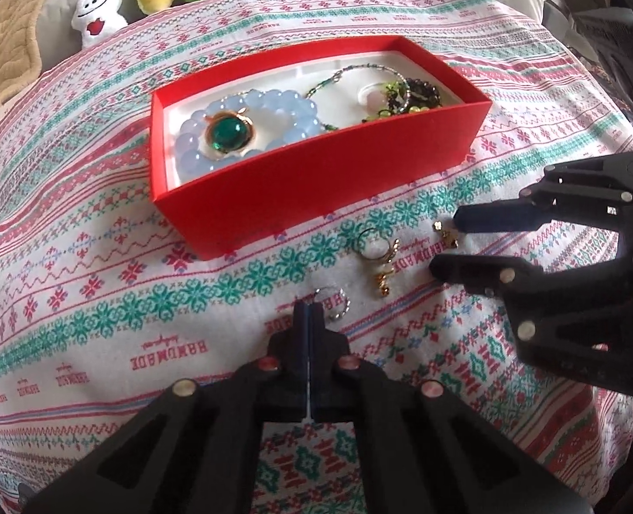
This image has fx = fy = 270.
How far does the camera sit from the spot at pixel (x=151, y=135)? -> It's 9.8 centimeters away.
How far back from the spot at pixel (x=337, y=429) is the spot at pixel (x=244, y=65) along the optical axis? -> by 3.0 centimeters
What is the distance between the camera and the spot at pixel (x=183, y=104)? -> The depth is 12.9 centimeters.
Straight-line distance, the spot at pixel (x=244, y=65) to the spot at pixel (x=183, y=104)? -> I get 4.6 centimeters.
I'd like the distance from the camera to the spot at pixel (x=204, y=341). -> The spot at pixel (x=204, y=341) sits about 11.3 centimeters away.
What's the camera depth reading for the spot at pixel (x=511, y=382)? -> 10.0 centimeters or so.
Range to the spot at pixel (x=90, y=302)? -> Its depth is about 10.5 centimeters.
